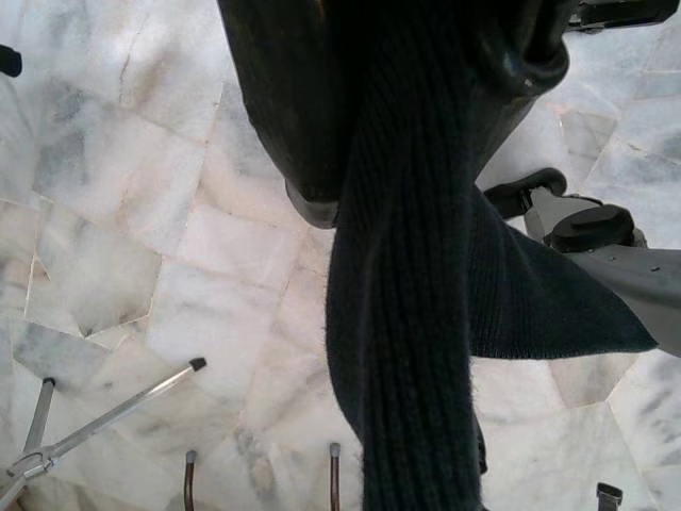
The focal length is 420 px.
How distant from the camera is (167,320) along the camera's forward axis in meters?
0.975

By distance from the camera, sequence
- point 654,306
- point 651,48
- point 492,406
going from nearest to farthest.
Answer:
1. point 654,306
2. point 651,48
3. point 492,406

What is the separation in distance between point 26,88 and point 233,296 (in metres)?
0.582

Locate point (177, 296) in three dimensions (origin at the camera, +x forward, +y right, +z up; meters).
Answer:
(0.950, -0.365, -0.074)

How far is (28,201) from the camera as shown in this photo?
92.3 cm

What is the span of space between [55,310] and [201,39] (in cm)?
71.3

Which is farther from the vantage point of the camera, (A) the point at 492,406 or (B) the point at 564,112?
(A) the point at 492,406

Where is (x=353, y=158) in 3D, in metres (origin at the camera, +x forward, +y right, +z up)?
(0.060, 0.002, 0.015)

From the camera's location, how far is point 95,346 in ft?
3.367

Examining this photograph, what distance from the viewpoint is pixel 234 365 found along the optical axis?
995 millimetres

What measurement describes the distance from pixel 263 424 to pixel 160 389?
0.869ft

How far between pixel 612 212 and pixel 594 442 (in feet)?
2.463

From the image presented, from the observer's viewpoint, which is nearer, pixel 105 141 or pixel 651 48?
pixel 651 48

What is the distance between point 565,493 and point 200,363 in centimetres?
90.9

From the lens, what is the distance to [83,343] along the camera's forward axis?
102.7 cm

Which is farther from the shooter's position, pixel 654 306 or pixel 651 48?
pixel 651 48

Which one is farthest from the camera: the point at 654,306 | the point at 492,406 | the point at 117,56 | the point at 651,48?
the point at 492,406

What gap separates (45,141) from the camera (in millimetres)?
871

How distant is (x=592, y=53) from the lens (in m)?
0.677

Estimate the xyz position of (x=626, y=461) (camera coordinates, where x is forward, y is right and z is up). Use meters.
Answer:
(0.942, 0.640, -0.443)

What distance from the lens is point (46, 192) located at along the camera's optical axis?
909 millimetres

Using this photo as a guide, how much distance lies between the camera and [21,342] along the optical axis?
105.4cm

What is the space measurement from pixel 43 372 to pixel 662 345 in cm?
127.5
